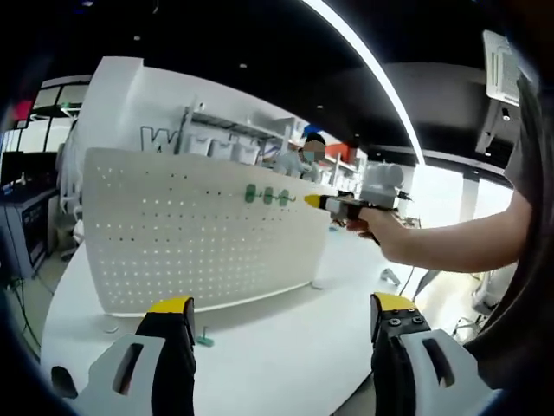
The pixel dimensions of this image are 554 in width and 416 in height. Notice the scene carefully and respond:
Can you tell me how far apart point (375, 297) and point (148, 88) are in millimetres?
3113

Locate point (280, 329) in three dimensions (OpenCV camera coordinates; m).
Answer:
(0.000, 0.300, 0.400)

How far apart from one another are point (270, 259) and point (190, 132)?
2569 mm

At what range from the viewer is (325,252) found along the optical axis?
1.06 meters

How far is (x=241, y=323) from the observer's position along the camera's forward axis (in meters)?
0.40

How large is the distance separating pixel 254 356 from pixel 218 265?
22.9 cm

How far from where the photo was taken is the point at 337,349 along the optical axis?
0.34m

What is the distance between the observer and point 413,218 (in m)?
3.28

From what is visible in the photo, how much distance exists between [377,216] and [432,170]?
5.82m

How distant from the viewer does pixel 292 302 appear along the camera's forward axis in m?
0.53

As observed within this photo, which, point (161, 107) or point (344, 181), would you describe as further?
point (344, 181)

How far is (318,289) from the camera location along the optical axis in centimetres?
63.2

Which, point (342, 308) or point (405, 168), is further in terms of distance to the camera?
point (405, 168)

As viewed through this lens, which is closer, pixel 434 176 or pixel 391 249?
pixel 391 249

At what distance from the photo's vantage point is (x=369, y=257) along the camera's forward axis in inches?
42.82

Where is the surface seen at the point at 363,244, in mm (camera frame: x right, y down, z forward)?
(688, 272, 1386)

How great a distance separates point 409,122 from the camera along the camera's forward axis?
2.27m
